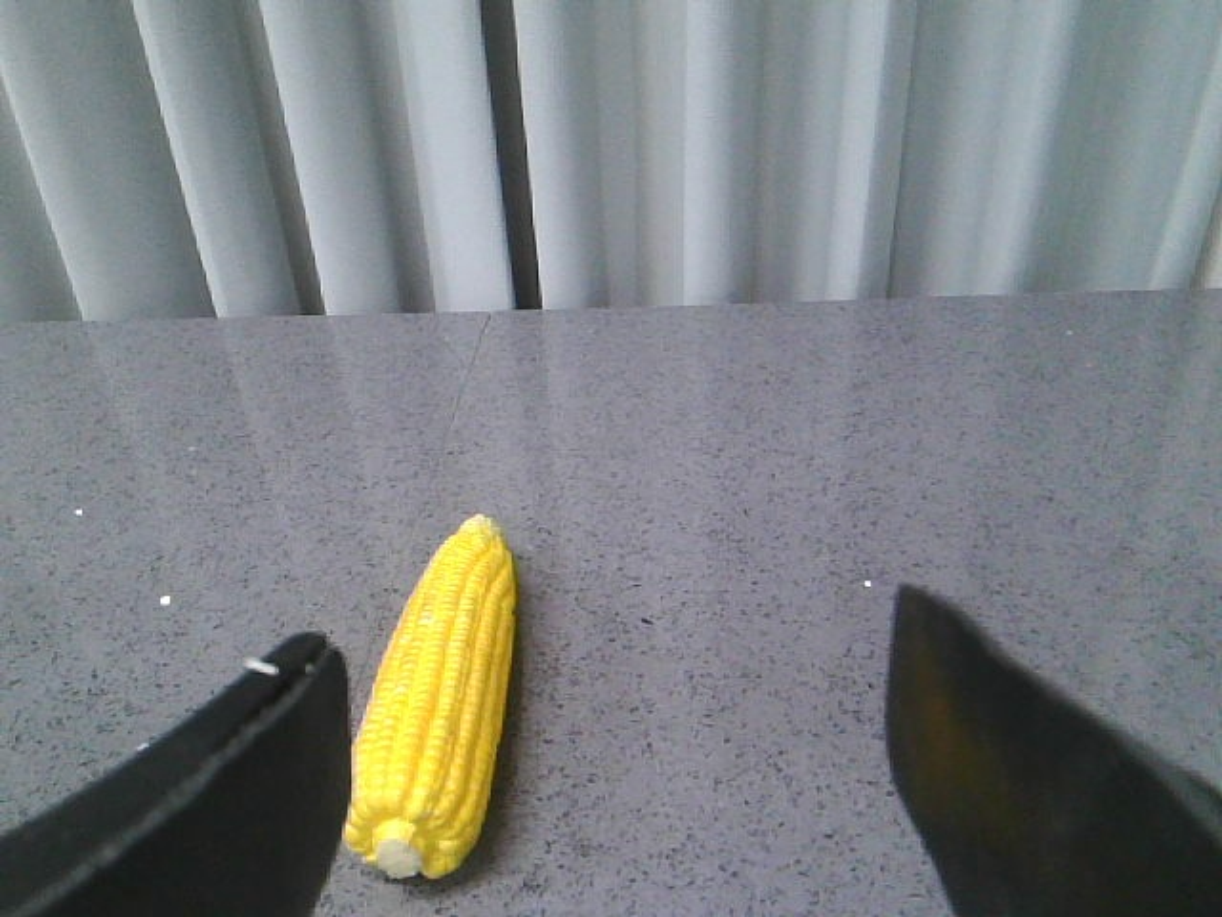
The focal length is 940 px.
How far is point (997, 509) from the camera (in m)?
0.490
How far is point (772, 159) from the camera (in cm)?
69.9
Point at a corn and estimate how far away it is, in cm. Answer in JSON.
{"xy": [430, 730], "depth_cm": 32.1}
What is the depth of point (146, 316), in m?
0.774
